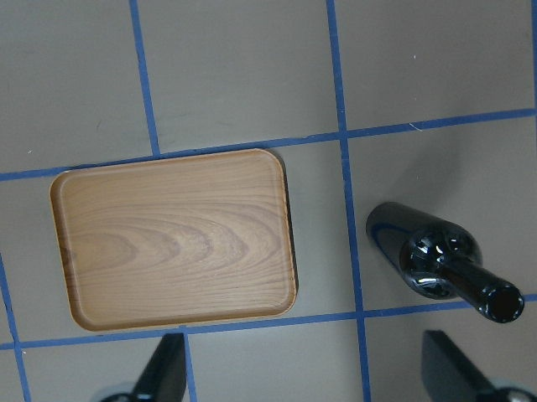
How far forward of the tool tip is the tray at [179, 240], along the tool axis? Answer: 14.1 in.
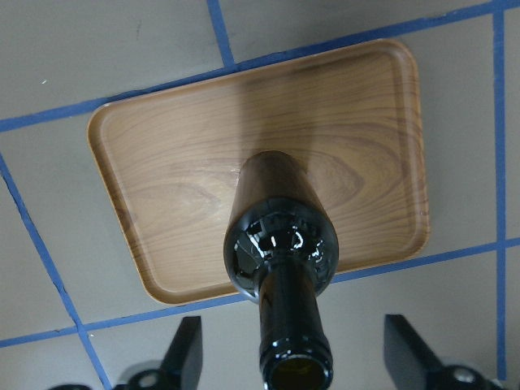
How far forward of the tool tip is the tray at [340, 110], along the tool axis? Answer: 8.3 in.
